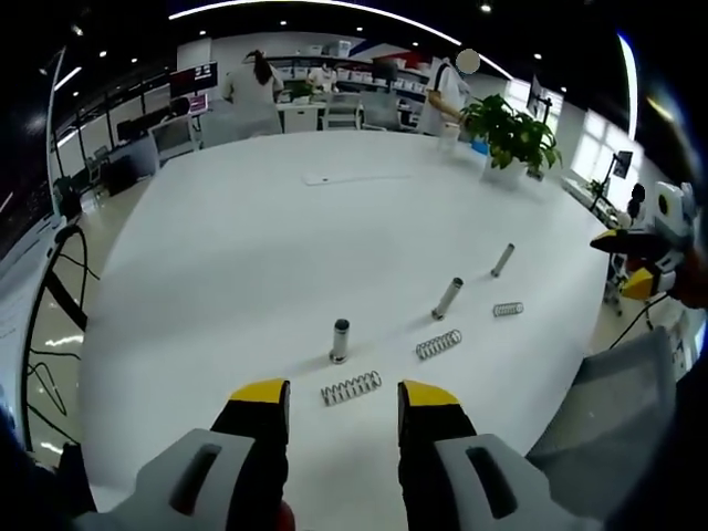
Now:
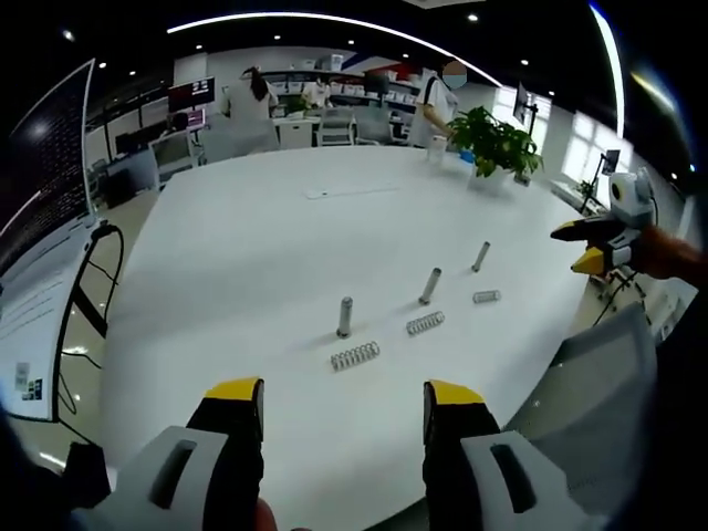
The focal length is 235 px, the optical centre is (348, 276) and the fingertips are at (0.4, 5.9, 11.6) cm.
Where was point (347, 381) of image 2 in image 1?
[341, 417]
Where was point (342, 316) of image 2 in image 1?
[336, 340]
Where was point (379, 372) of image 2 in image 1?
[380, 409]
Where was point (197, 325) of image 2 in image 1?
[175, 336]
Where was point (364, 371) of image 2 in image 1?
[362, 405]
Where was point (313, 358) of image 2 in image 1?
[303, 385]
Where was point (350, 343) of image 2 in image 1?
[345, 371]
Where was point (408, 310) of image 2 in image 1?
[419, 326]
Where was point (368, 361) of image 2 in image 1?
[368, 393]
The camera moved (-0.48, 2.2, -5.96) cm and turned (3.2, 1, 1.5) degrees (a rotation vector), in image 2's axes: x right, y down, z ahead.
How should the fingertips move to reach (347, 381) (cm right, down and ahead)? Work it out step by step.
In image 1: (341, 417)
Lens distortion: too large to triangulate
Depth ≈ 22.8 cm
Right of the camera ≈ 0.0 cm
Down from the camera ≈ 11.0 cm
Offset = (right, down, depth) - fingertips = (0.0, 11.0, 22.8) - (0.4, 5.9, 11.6) = (-0.4, 5.1, 11.2) cm
Between the fingers? no
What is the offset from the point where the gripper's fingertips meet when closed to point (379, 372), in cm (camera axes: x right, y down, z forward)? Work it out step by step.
In image 1: (380, 409)
Lens distortion: too large to triangulate
Depth ≈ 23.7 cm
Right of the camera ≈ 3.4 cm
Down from the camera ≈ 10.5 cm
Offset = (right, down, depth) - fingertips = (3.4, 10.5, 23.7) - (0.4, 5.9, 11.6) = (3.0, 4.6, 12.1) cm
Between the fingers? no
